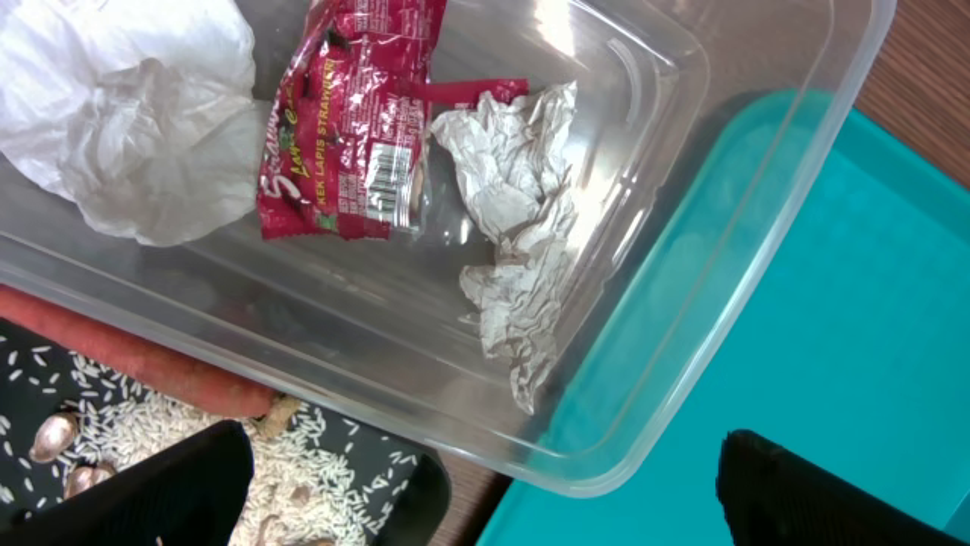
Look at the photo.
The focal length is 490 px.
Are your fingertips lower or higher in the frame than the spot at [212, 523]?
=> higher
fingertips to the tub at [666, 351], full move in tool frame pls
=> 5.9 cm right / 2.1 cm down / 6.2 cm forward
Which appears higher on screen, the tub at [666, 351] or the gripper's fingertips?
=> the tub at [666, 351]
